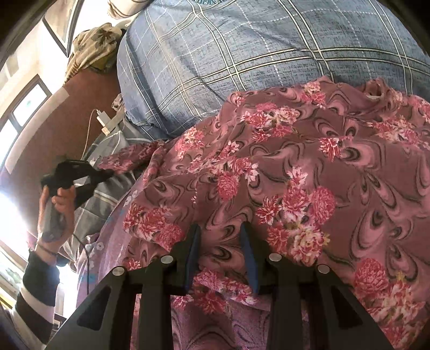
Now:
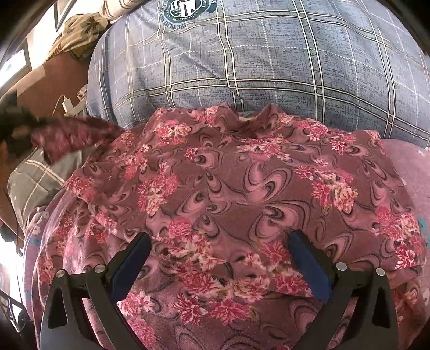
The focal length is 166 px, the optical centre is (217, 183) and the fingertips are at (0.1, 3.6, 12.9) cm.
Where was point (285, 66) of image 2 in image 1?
[367, 33]
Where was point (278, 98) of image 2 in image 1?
[371, 70]
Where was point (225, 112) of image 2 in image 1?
[340, 88]
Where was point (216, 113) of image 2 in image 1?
[323, 90]
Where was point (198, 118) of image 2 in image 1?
[299, 98]
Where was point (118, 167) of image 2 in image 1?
[204, 181]
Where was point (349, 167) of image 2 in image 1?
out of view
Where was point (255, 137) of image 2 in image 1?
[380, 120]
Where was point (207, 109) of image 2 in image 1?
[305, 86]
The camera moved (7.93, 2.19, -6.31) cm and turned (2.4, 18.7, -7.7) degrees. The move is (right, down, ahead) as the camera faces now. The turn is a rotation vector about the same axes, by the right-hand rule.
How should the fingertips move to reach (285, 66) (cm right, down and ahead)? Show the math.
Match in image 1: (367, 33)
Lens distortion: too large to triangulate
Estimated depth ≈ 20.3 cm
Right of the camera ≈ 11.0 cm
Down from the camera ≈ -19.2 cm
From the fingertips = (right, down, depth) − fingertips = (11.0, -19.2, 20.3) − (0.1, 3.6, 12.9) = (10.9, -22.8, 7.4) cm
If I closed now, would that point be between the fingertips? no
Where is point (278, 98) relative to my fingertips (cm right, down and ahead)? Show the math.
Match in image 1: (371, 70)
Lens distortion: too large to triangulate
Estimated depth ≈ 24.0 cm
Right of the camera ≈ 10.3 cm
Down from the camera ≈ -14.4 cm
From the fingertips = (right, down, depth) − fingertips = (10.3, -14.4, 24.0) − (0.1, 3.6, 12.9) = (10.2, -18.0, 11.1) cm
If I closed now, would that point be between the fingertips? no
